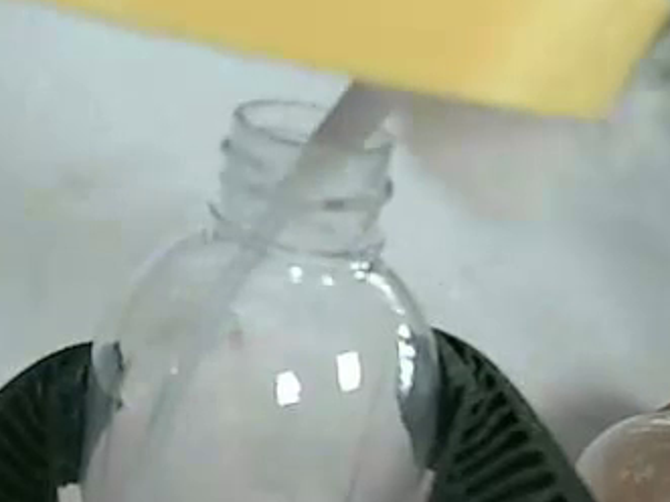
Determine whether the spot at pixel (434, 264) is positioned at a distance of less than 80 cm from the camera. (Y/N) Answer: Y
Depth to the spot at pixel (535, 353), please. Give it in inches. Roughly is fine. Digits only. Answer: 12
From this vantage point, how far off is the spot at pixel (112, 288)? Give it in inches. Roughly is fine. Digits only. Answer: 11
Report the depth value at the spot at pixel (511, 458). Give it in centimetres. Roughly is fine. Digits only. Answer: 10
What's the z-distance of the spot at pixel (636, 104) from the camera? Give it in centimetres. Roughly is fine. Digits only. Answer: 47
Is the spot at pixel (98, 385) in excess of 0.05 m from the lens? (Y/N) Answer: Y
